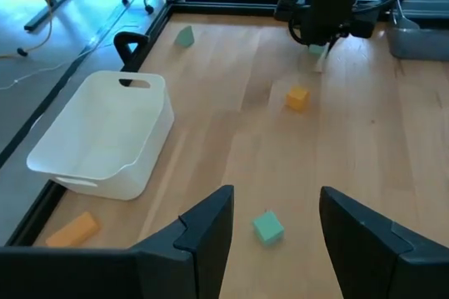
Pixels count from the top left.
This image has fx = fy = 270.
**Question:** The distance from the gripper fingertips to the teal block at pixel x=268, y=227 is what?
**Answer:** 0.249 m

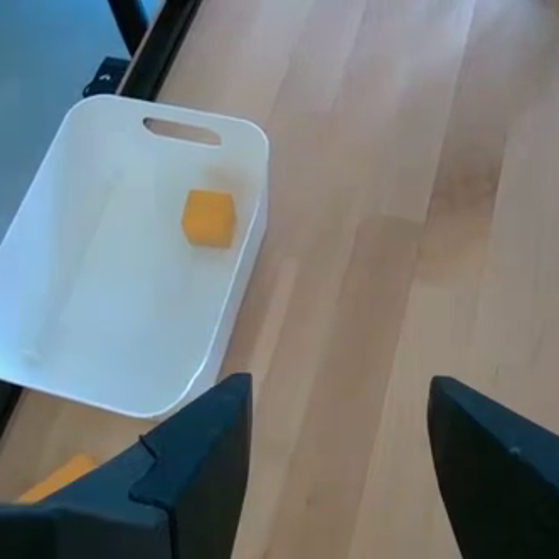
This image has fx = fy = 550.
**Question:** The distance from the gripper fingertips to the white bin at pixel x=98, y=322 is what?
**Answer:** 0.326 m

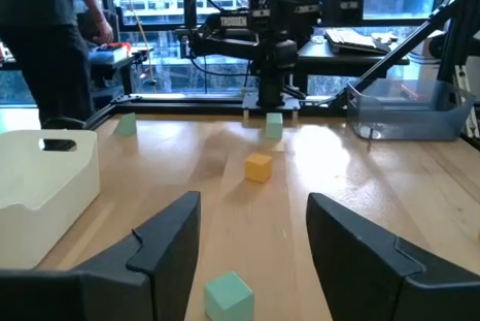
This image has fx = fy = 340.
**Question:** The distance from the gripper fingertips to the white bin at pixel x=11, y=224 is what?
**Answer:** 0.283 m

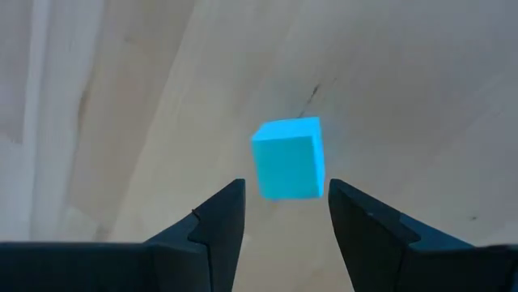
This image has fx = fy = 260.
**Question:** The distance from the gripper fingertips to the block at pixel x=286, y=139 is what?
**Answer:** 0.025 m

